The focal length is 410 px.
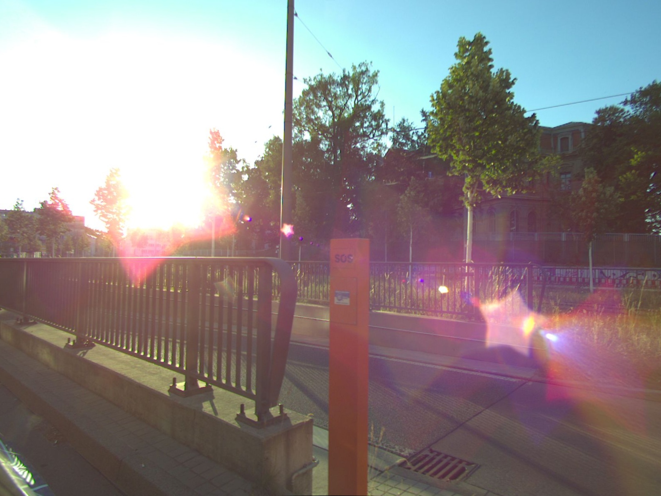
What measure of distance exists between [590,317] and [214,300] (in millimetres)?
9919

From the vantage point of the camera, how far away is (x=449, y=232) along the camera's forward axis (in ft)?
142

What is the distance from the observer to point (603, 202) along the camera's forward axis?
19.1 meters

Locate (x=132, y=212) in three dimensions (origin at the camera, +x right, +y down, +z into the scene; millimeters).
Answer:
(-10705, -1860, 22344)

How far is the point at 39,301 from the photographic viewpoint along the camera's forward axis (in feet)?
19.0

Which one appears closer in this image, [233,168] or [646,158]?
[233,168]

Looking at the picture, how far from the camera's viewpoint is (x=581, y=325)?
26.8 ft

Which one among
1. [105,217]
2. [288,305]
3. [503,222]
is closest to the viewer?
[288,305]

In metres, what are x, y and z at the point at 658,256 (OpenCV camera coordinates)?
(23.88, 0.59, 29.86)

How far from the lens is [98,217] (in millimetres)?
21697

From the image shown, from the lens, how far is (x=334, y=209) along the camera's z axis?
46.1m

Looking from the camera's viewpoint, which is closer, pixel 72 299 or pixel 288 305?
pixel 72 299

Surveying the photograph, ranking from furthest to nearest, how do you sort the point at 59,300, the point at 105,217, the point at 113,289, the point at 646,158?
1. the point at 646,158
2. the point at 105,217
3. the point at 59,300
4. the point at 113,289

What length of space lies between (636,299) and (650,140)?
31.0 meters

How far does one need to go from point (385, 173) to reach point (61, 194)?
29.0m

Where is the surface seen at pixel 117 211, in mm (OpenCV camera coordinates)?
(-11193, -1899, 21763)

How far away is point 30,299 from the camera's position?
612 cm

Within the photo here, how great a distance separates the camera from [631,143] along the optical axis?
4021 centimetres

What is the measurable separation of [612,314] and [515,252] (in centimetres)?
2566

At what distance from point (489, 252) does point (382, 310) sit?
3080 centimetres

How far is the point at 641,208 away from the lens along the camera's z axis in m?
36.8

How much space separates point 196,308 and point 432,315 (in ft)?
23.9

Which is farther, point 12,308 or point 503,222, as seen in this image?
point 503,222
